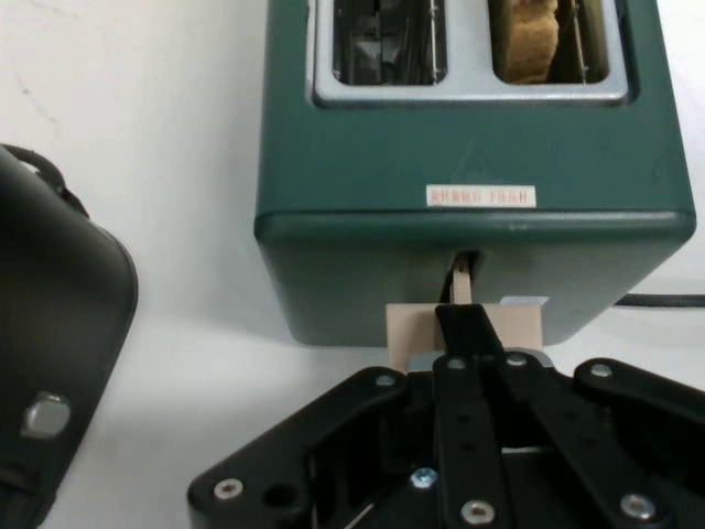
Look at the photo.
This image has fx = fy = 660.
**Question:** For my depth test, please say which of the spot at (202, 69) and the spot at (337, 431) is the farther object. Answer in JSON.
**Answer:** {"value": "spot at (202, 69)"}

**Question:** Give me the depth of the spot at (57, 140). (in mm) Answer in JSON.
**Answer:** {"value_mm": 374}

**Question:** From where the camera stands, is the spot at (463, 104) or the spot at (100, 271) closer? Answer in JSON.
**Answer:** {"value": "spot at (463, 104)"}

